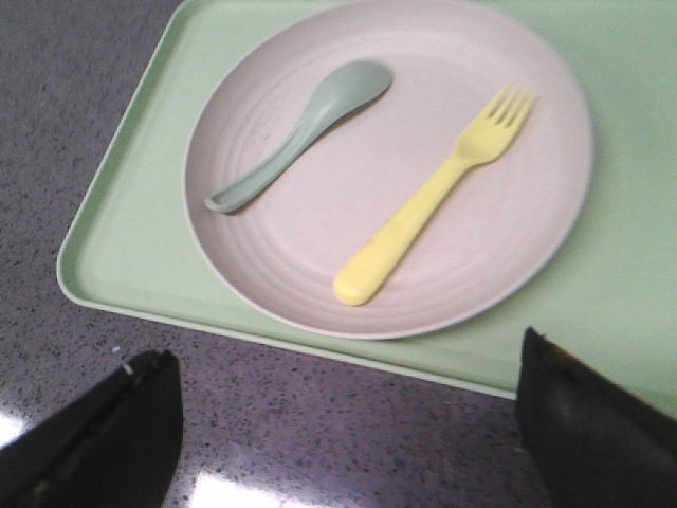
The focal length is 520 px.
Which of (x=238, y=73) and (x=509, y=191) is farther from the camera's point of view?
(x=238, y=73)

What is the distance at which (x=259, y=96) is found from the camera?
0.34 metres

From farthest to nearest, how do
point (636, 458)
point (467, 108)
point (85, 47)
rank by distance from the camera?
point (85, 47) → point (467, 108) → point (636, 458)

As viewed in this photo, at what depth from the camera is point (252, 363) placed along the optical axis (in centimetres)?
28.1

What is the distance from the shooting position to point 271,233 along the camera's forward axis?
1.005 ft

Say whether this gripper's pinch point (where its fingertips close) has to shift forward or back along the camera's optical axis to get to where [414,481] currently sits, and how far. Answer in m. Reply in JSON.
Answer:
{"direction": "forward", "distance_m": 0.123}

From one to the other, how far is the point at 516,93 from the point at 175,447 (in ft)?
0.90

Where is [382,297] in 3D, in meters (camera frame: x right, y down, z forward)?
(0.025, 0.030, 0.274)

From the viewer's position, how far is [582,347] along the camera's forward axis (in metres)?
0.24

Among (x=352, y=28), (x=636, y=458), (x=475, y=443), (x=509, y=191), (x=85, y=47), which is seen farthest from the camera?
(x=85, y=47)

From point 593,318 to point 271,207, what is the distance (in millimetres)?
182

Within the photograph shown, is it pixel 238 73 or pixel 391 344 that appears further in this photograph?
pixel 238 73

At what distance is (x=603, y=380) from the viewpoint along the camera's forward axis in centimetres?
9.4

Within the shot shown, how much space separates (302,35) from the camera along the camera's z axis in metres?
0.34

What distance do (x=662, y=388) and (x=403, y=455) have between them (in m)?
0.12

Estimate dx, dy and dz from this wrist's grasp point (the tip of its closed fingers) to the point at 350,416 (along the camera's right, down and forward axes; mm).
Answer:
(5, 54, 141)

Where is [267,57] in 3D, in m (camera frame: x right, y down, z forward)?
(-0.044, -0.118, 0.335)

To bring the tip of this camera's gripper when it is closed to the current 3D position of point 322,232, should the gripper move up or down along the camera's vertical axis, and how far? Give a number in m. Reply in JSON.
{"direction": "up", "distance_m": 0.037}

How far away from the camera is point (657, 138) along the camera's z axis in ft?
0.92

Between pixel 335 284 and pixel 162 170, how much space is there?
15.0 centimetres

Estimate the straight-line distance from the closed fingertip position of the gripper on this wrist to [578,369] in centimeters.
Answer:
4.7

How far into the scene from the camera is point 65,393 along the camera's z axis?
0.972 feet

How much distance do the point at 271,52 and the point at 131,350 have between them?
20.1 cm

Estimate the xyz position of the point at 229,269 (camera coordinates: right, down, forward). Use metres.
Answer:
(-0.058, 0.015, 0.283)

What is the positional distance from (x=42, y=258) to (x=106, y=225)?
0.05m

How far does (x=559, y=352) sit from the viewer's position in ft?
0.34

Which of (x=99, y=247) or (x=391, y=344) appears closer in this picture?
(x=391, y=344)
